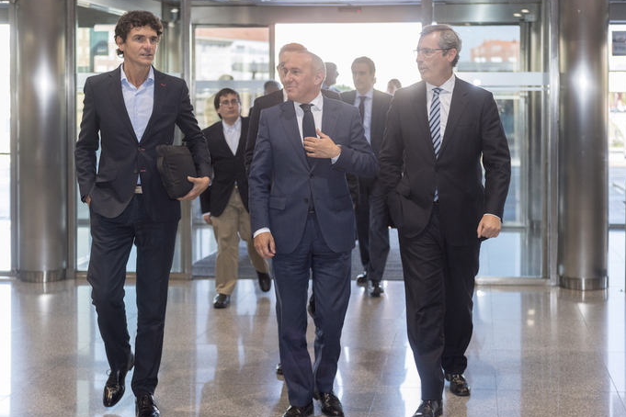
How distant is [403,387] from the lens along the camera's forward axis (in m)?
5.04

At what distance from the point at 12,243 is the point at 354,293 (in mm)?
3365

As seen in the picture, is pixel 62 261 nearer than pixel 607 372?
No

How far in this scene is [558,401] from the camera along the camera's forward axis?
4715 millimetres

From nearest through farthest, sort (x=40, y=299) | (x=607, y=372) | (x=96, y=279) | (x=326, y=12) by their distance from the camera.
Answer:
(x=96, y=279)
(x=607, y=372)
(x=40, y=299)
(x=326, y=12)

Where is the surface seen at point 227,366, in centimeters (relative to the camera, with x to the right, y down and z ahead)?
(-51, 94, 553)

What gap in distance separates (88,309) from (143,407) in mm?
3063

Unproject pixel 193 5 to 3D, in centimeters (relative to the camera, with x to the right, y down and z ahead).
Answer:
(-156, -265, 1216)

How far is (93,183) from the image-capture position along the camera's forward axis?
4.45 m

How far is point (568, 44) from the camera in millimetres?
8063

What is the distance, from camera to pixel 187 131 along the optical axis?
4.64 meters

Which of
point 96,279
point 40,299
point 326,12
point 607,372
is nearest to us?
point 96,279

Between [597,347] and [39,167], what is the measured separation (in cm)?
524

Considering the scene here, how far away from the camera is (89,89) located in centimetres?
447

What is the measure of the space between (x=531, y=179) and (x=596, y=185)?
2.24ft

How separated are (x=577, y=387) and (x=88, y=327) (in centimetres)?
345

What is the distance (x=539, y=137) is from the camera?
8.48m

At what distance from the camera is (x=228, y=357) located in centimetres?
574

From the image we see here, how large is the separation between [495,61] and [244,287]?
3.09 meters

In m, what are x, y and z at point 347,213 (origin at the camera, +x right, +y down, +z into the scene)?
(0.17, 0.02, 4.44)

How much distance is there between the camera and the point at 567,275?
27.0 feet

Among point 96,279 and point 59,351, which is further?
point 59,351

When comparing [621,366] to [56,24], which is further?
[56,24]
